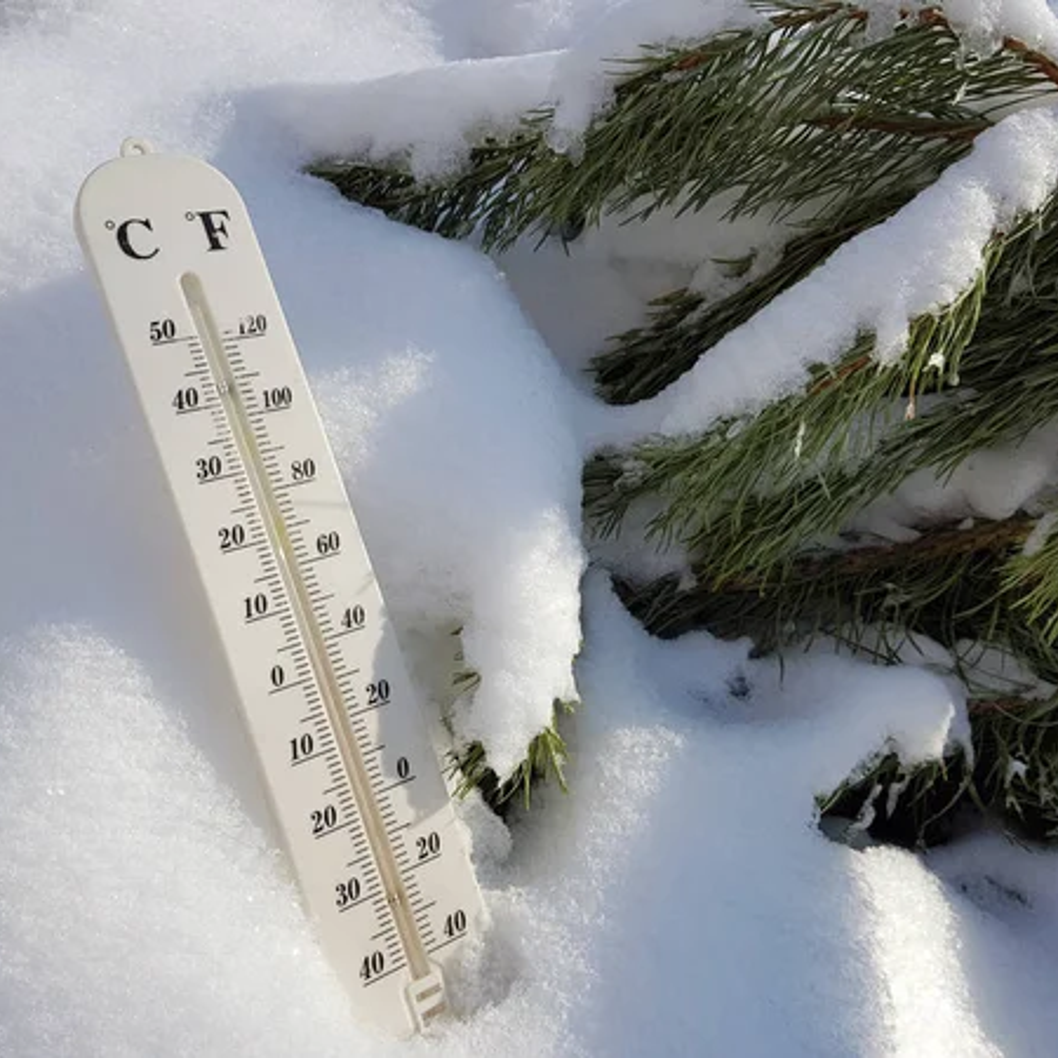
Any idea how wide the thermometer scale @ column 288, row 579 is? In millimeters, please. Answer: 34 mm
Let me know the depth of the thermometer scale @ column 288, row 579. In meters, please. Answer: 0.345 m
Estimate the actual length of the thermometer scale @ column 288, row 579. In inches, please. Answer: 7.7 in
